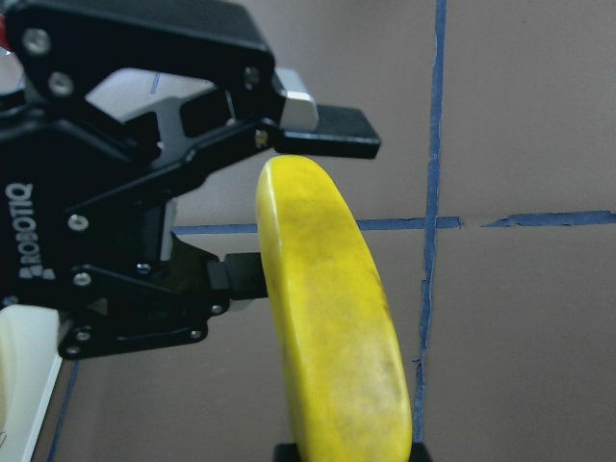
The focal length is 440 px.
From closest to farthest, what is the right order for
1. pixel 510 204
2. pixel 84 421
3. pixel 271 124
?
pixel 271 124
pixel 510 204
pixel 84 421

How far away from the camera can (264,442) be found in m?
0.38

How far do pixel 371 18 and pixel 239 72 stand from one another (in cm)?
40.7

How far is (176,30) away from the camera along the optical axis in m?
0.11

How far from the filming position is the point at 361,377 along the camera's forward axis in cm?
12.7

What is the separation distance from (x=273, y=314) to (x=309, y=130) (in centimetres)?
6.0

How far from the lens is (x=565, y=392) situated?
0.29 meters

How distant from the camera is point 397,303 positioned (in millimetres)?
361

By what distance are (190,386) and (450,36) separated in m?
0.42

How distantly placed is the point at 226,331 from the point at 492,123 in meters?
0.30

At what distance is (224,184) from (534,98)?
0.31 m

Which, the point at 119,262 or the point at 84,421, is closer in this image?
the point at 119,262

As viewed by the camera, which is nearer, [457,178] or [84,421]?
[457,178]

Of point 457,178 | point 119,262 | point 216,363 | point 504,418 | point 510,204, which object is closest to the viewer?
point 119,262

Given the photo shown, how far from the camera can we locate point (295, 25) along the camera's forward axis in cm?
52.7

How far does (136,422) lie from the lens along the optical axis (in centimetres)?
44.5

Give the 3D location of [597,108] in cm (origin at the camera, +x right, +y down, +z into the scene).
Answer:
(21.9, -9.2, 33.7)

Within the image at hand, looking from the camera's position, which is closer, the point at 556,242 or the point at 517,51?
the point at 556,242

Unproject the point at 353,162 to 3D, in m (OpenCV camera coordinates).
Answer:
(0.043, -0.064, 0.425)

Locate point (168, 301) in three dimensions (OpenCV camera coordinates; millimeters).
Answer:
(-55, 28, 174)

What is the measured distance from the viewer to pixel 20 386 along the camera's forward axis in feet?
1.78

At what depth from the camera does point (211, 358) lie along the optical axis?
428 mm

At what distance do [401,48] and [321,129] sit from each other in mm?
351
